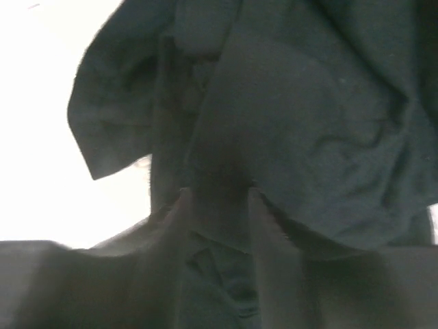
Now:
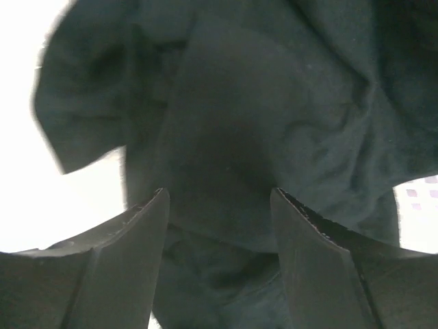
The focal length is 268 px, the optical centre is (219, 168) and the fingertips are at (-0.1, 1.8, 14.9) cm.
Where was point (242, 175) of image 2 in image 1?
[269, 190]
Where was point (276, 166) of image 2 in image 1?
[304, 181]
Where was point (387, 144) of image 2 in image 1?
[424, 162]
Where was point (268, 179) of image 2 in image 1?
[295, 193]
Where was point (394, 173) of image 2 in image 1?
[430, 191]
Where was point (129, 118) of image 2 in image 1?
[159, 127]
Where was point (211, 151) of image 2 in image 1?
[239, 163]
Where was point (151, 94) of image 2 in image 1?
[182, 105]
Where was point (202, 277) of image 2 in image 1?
[224, 288]
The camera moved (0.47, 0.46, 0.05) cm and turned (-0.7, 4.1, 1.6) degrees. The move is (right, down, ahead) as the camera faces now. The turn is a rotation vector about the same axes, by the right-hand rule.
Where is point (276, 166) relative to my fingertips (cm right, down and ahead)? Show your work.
In image 1: (304, 181)
Lens distortion: small
With the camera's turn undone = (304, 181) rotated by (0.7, -4.1, -1.6) degrees = (284, 175)
Parallax in y = 175 - 166 = 9 px, too small to triangulate
Depth by eye: about 14.0 cm
Right of the camera = (x - centre x) * depth / focal length = (276 - 219) * 14.0 / 268 = 3.0 cm
Down from the camera = (y - centre y) * depth / focal length = (166 - 168) * 14.0 / 268 = -0.1 cm
Offset = (right, down, depth) - fingertips = (3.0, -0.1, 14.0) - (-0.1, 1.8, 14.9) = (3.1, -1.9, -0.9) cm
Is that point where the fingertips would close? no
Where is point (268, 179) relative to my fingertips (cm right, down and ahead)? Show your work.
In image 1: (295, 193)
Lens distortion: small
With the camera's turn undone = (295, 193) rotated by (0.7, -4.1, -1.6) degrees = (275, 187)
Parallax in y = 187 - 179 = 8 px, too small to triangulate
Depth by eye: about 14.4 cm
Right of the camera = (x - centre x) * depth / focal length = (268 - 219) * 14.4 / 268 = 2.6 cm
Down from the camera = (y - centre y) * depth / focal length = (179 - 168) * 14.4 / 268 = 0.6 cm
Offset = (right, down, depth) - fingertips = (2.6, 0.6, 14.4) - (-0.1, 1.8, 14.9) = (2.7, -1.2, -0.5) cm
Is that point where the fingertips would close? maybe
